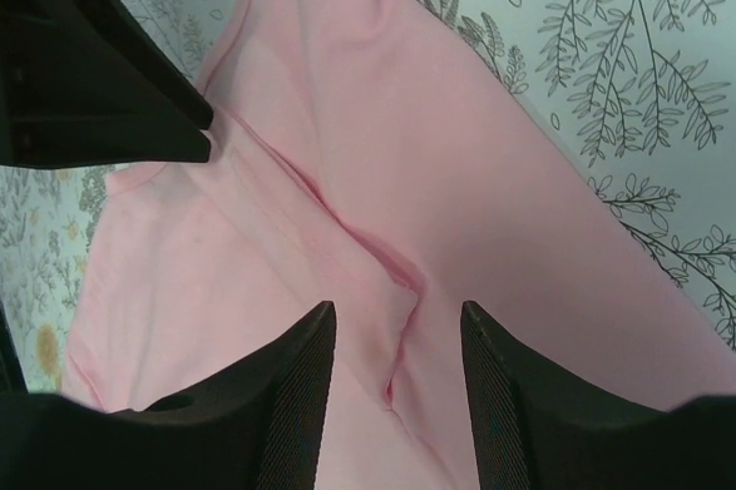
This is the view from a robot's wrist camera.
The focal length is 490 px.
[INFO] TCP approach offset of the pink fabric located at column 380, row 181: 7.1 centimetres
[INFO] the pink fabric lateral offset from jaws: 0.8 centimetres left
